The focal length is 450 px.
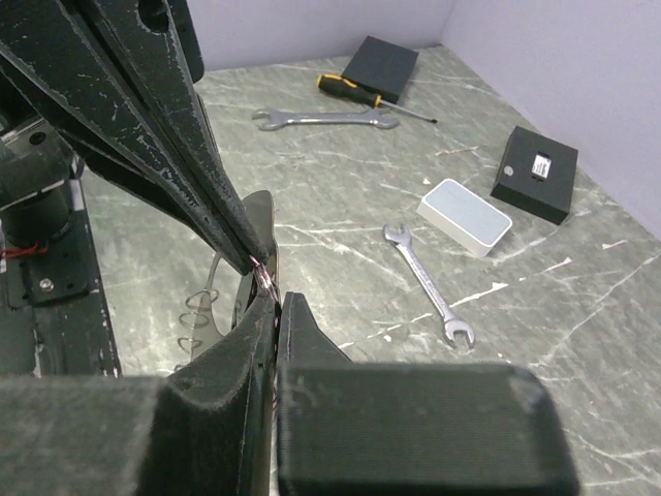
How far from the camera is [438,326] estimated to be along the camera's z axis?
0.49m

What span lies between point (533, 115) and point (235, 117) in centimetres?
50.1

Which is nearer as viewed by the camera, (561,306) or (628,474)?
(628,474)

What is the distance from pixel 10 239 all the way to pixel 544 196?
0.65 m

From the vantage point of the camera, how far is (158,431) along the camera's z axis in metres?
0.03

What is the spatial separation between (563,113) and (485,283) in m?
0.37

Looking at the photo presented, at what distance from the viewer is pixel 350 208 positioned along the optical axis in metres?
0.58

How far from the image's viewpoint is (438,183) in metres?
0.64

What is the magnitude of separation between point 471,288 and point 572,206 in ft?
0.81

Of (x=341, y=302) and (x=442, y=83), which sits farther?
(x=442, y=83)

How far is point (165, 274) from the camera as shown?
466 mm

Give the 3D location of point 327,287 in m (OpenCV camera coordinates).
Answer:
(-0.004, 0.044, 0.495)

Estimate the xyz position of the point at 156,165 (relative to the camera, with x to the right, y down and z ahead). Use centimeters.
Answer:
(-4.9, -2.3, 12.4)

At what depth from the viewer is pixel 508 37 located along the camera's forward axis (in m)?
0.78

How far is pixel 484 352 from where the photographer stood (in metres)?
0.48

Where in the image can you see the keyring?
[262,273]

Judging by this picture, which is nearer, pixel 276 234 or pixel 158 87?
pixel 158 87

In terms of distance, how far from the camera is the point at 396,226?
1.867 ft
